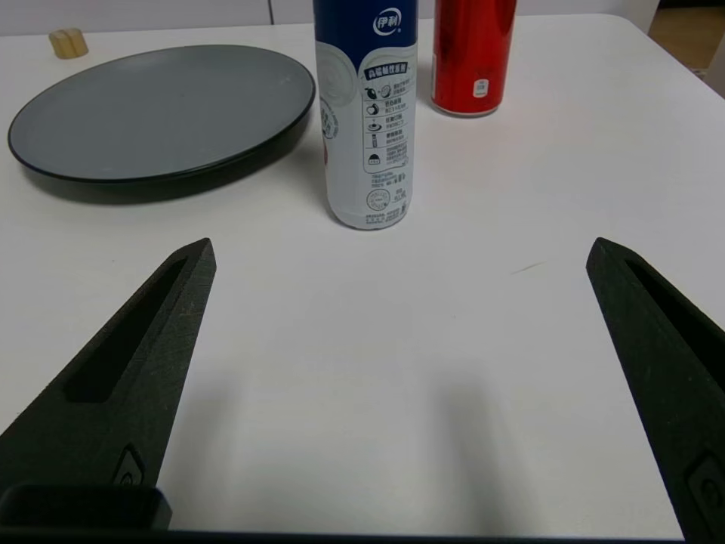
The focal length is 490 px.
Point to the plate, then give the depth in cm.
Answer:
[160,110], 40.7 cm

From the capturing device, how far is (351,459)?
18.6 cm

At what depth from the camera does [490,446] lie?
0.189m

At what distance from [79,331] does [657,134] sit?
405 mm

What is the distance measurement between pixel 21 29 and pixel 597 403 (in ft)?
2.385

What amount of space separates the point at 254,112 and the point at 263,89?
1.52 inches

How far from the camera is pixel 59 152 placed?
0.352 meters

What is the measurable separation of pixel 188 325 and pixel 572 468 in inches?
5.92

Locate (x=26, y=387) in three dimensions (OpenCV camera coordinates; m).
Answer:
(-0.150, 0.051, 0.215)

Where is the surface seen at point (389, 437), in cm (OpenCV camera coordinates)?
(1.0, 6.5, 19.3)

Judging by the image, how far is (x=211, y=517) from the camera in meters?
0.171

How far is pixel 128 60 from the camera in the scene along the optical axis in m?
0.452

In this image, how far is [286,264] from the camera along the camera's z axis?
0.900ft

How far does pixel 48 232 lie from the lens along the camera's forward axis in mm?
304

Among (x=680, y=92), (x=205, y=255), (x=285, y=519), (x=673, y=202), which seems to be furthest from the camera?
(x=680, y=92)

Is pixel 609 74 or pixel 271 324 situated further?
pixel 609 74

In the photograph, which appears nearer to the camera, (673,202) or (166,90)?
(673,202)

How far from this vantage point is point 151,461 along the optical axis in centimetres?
8.7
